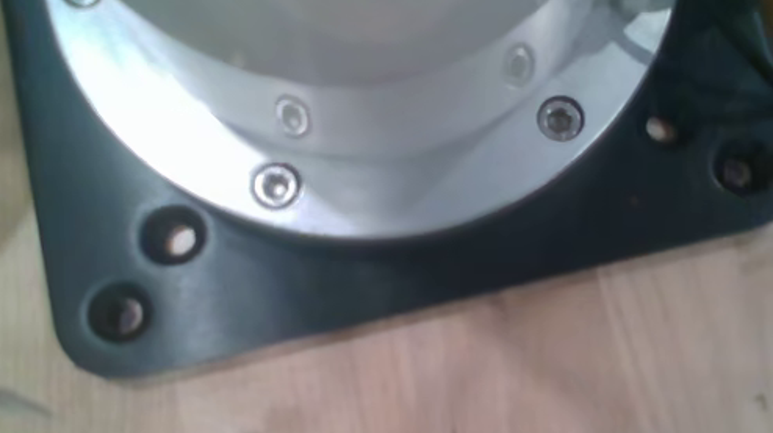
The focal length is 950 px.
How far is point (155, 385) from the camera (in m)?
0.186
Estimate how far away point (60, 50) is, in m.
0.191
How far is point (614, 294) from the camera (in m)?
0.191
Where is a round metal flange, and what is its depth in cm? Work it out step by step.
Position in the image: (387, 160)
Opposite edges: (74, 76), (612, 121)
Size in the image = sqrt((612 - 74)^2 + (121 - 76)^2) = 540 px
Physical size: about 10.1 cm
Depth = focal length * physical size / size in the image = 950 * 10.1 / 540 = 17.8 cm
